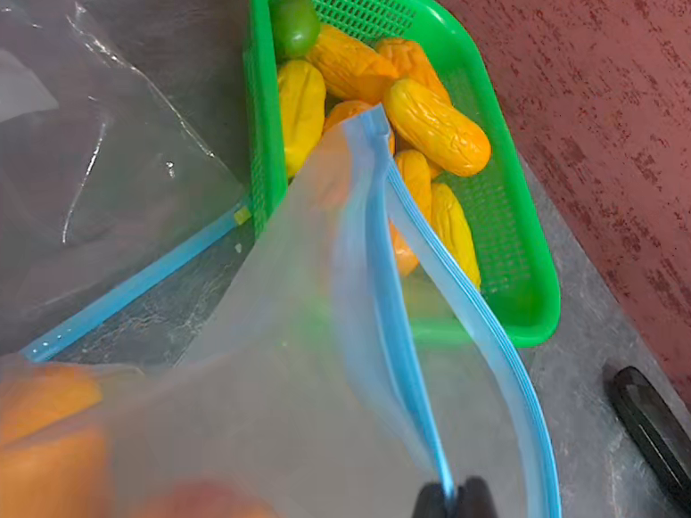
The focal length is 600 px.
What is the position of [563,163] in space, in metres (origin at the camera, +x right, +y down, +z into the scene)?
(0.311, -0.126, 0.807)

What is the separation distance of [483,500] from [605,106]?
75.9cm

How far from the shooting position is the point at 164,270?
434mm

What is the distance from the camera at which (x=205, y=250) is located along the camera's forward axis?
0.46 m

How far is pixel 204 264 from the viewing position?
0.46 m

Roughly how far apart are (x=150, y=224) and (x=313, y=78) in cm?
17.5

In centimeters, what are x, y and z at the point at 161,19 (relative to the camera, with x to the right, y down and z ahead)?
(-15.7, -20.0, 54.4)

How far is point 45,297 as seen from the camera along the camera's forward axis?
1.292ft

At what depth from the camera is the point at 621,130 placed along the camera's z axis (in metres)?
0.73

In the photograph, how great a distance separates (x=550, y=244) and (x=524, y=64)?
0.27m

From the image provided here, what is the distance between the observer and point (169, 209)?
46.2 cm

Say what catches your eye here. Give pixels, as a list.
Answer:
- blue zipper (405, 347)

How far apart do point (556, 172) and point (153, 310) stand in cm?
59.5

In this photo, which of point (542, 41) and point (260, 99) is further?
point (542, 41)

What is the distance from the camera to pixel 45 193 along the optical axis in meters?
0.42

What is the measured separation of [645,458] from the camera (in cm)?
61.1
